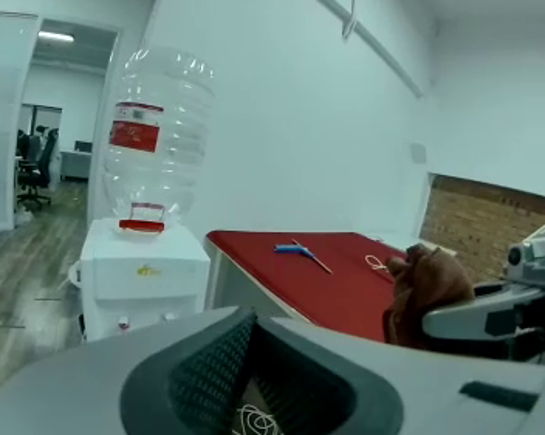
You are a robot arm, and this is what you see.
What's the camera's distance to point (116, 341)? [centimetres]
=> 7.0 centimetres
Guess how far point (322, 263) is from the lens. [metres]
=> 0.943 metres
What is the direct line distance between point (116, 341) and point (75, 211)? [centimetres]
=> 385.2 centimetres
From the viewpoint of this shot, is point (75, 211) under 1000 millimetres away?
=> no
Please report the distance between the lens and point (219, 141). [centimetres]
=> 93.7 centimetres
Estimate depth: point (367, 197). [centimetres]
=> 160.5 centimetres
